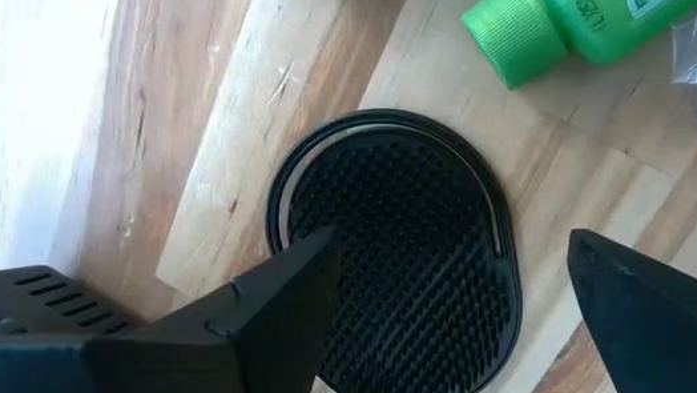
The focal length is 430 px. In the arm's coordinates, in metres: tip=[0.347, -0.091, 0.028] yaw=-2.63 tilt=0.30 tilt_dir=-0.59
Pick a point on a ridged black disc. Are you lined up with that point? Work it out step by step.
Ridged black disc: at (382, 176)
Where the gripper would land: (457, 234)
Gap right in the image ≈ -0.023 m
Gap up in the image ≈ 0.018 m
Image right, in the arm's axes = (cos(yaw), sin(yaw)) = (cos(-2.63), sin(-2.63)) = (-0.872, -0.490)
Image up, in the arm's axes = (-sin(yaw), cos(yaw)) = (0.490, -0.872)
Move = gap right · image right + gap up · image up = -0.023 · (-0.872, -0.490) + 0.018 · (0.490, -0.872) = (0.029, -0.004) m
Target = tip + move = (0.347, -0.091) + (0.029, -0.004) = (0.376, -0.095) m
Length of the move = √(0.029² + (-0.004)²) = 0.029 m
Lined up (within 0.02 m)? 0.029 ≥ 0.02, so no
